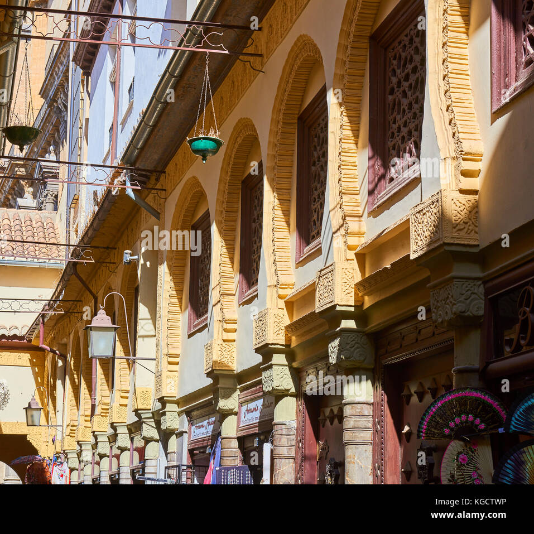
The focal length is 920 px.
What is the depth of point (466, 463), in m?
5.891
